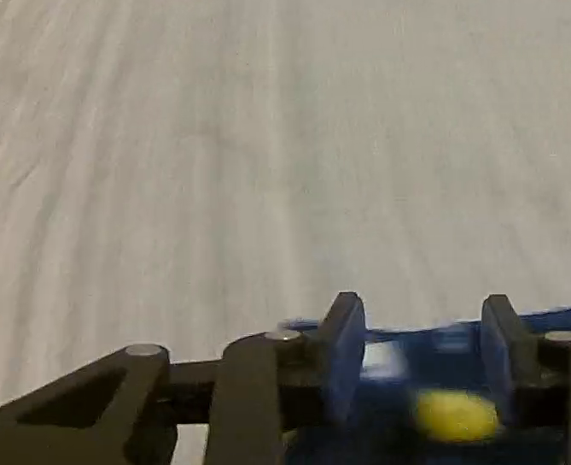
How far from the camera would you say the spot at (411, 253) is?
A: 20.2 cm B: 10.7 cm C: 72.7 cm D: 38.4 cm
D
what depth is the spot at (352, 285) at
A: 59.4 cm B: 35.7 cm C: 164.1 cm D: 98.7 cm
B
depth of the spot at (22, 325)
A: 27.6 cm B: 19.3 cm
A
